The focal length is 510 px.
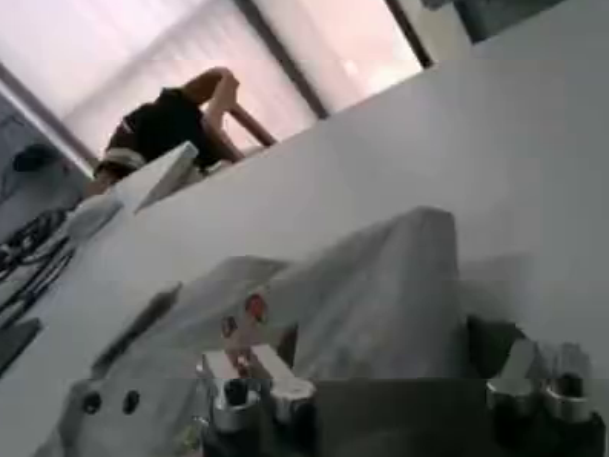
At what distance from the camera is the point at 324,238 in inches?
14.48

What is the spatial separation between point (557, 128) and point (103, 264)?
58.4cm

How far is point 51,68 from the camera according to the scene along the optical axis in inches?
92.74

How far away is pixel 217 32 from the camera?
192.1 cm

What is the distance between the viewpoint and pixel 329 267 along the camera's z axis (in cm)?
26.0

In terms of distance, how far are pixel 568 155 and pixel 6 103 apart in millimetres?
2833

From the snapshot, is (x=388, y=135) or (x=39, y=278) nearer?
(x=388, y=135)

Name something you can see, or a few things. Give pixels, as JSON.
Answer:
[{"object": "shirt", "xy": [368, 298]}]

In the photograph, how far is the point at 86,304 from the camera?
60.6 centimetres

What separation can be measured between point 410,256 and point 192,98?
183.2cm

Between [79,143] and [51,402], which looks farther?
[79,143]

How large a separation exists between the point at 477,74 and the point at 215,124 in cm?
116.6

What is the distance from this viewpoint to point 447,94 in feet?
1.360

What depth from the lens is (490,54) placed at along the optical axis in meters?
0.415

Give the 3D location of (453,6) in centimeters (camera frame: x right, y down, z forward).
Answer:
(42.6, -63.4, 140.4)

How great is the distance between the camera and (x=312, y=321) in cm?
25.1

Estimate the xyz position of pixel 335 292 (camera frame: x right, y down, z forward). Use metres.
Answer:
(0.016, 0.031, 0.250)

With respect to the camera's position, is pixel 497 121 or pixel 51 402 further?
pixel 51 402
